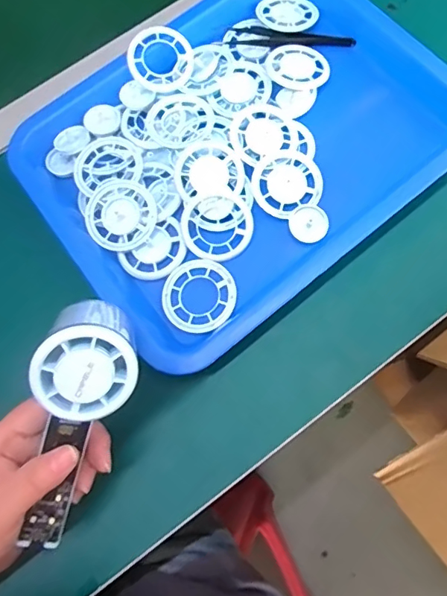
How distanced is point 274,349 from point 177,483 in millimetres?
118

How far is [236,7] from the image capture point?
43.5cm

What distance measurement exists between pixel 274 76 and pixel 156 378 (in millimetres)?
275

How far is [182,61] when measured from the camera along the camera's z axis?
0.42 metres

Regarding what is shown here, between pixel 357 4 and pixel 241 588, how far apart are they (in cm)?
55.6

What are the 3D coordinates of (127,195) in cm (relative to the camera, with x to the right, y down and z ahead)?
(-8.0, -8.6, 40.7)

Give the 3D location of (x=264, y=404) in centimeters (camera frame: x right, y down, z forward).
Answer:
(3.1, 7.8, 37.5)

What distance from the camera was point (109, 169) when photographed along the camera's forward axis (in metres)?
0.42

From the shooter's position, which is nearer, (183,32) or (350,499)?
(183,32)

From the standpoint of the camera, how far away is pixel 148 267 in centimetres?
40.3

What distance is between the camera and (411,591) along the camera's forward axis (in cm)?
94.3

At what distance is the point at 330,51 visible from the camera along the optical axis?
423 millimetres

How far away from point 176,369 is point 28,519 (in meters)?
0.13

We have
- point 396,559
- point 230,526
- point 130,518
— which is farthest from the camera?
point 396,559

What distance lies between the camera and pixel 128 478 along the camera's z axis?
0.38 meters

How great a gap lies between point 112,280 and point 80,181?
95mm

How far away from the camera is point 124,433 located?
380mm

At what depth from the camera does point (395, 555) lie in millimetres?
974

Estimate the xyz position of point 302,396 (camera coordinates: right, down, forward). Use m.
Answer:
(0.059, 0.072, 0.370)

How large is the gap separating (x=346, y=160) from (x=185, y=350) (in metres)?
0.20

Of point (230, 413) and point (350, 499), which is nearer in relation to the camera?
point (230, 413)

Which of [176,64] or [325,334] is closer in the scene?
[325,334]

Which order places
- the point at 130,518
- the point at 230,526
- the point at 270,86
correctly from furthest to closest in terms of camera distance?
the point at 230,526 > the point at 270,86 > the point at 130,518
